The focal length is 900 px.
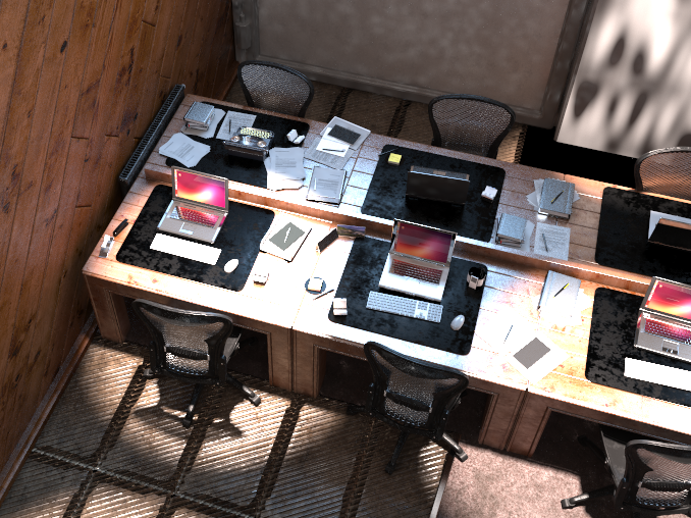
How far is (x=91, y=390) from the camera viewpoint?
5835 millimetres

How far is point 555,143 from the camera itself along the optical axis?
7.43 m

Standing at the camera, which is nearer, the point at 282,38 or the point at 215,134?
the point at 215,134

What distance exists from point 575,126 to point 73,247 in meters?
3.91

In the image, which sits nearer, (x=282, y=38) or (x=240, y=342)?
(x=240, y=342)

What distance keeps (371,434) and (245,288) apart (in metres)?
1.23

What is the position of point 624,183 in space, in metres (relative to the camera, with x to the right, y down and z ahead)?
(2.17, -0.60, 7.18)

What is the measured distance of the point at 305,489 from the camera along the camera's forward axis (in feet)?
18.0

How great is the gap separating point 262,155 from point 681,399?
9.76 ft

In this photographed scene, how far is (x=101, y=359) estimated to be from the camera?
235 inches

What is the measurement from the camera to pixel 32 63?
4.55 m

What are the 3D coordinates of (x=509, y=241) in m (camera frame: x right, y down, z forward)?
(1.02, -0.11, 5.72)

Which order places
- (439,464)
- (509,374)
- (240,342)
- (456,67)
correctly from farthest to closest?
(456,67), (240,342), (439,464), (509,374)

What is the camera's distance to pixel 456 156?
6.23 meters

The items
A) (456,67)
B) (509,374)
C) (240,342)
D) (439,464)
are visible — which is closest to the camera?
(509,374)

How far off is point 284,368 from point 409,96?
2983 millimetres

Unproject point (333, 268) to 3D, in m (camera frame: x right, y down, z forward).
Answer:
(-0.07, 0.06, 5.59)

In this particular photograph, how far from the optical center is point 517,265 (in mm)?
5664

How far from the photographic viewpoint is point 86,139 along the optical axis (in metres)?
5.38

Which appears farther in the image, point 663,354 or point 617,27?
point 617,27

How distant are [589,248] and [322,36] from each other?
301 cm

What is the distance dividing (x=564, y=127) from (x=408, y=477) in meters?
3.11

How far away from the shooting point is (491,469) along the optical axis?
5.61m
